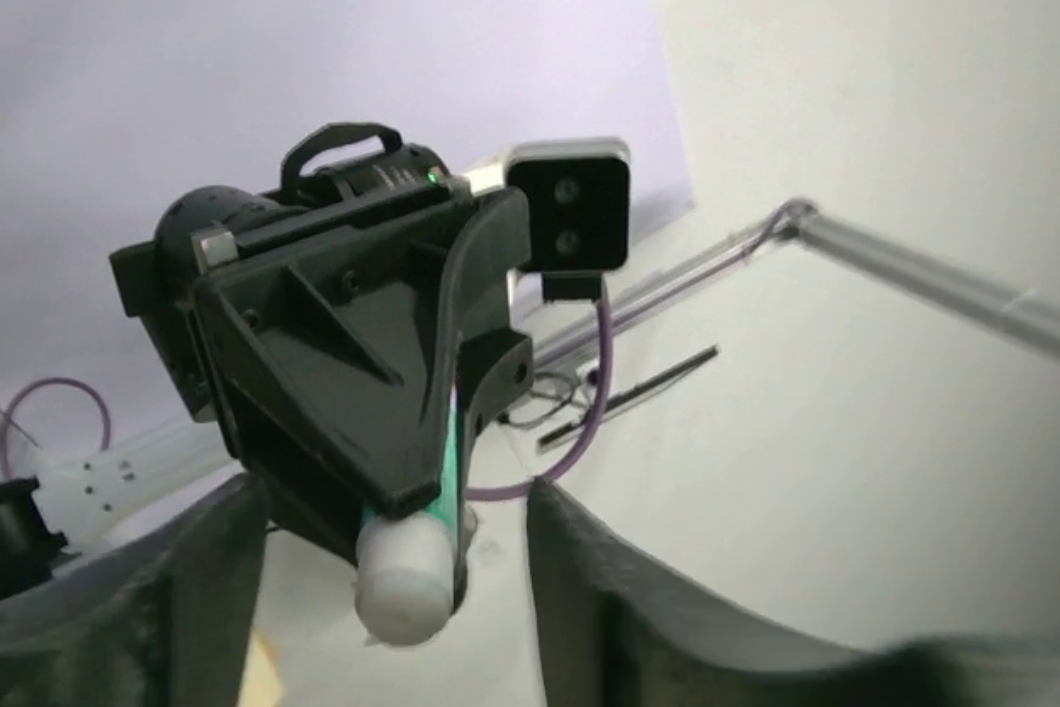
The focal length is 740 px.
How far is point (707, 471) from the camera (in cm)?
139.4
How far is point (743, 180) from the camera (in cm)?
102.9
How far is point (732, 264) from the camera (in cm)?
88.3
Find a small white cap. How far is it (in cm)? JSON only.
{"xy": [405, 548], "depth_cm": 12.7}
